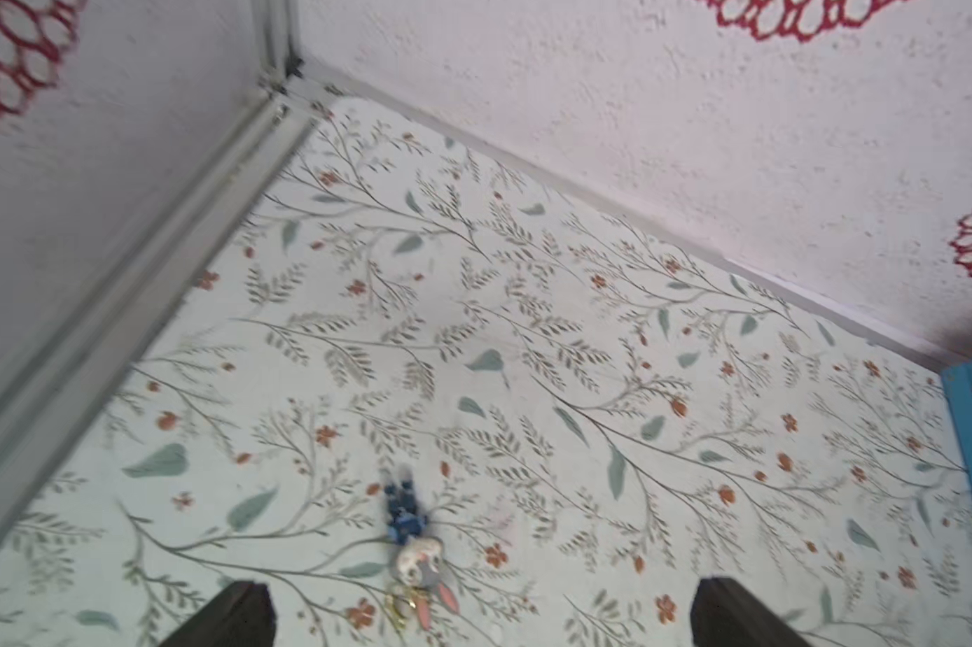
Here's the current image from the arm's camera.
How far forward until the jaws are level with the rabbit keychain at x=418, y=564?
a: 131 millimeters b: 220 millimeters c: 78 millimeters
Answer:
a
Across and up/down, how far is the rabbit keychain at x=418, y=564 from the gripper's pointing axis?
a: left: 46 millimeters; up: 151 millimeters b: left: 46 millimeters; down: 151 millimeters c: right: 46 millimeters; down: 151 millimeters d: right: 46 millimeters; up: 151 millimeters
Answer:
b
